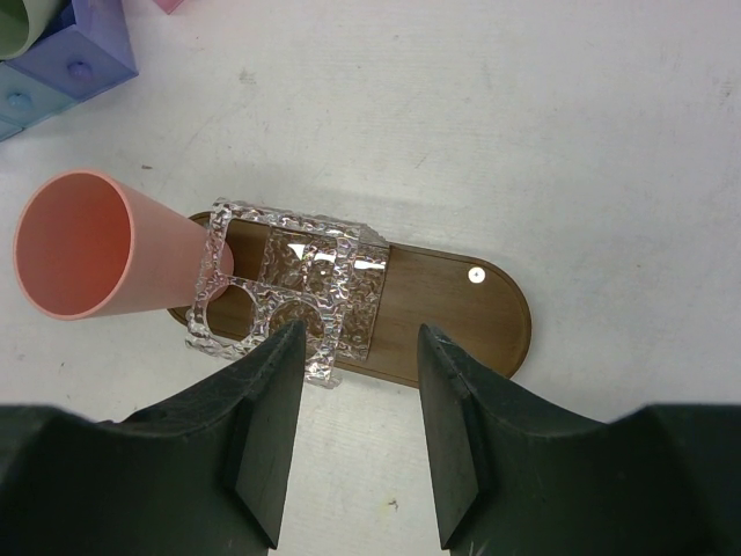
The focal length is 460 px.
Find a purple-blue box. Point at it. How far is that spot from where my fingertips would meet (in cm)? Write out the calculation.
Where the fingertips would meet: at (359, 334), depth ≈ 14.9 cm
Purple-blue box: at (83, 57), depth ≈ 40.8 cm
Ahead = object depth - fingertip depth = 40.8 - 14.9 = 25.9 cm
Right of the fingertips ≈ -25.4 cm
Down from the fingertips ≈ -21.7 cm
Total distance = √(ahead² + right² + down²) = √(25.9² + (-25.4)² + (-21.7)²) = 42.3 cm
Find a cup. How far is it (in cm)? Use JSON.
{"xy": [98, 249], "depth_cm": 31.7}
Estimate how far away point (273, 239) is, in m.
0.364
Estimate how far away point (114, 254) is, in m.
0.329
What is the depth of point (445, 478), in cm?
10.0
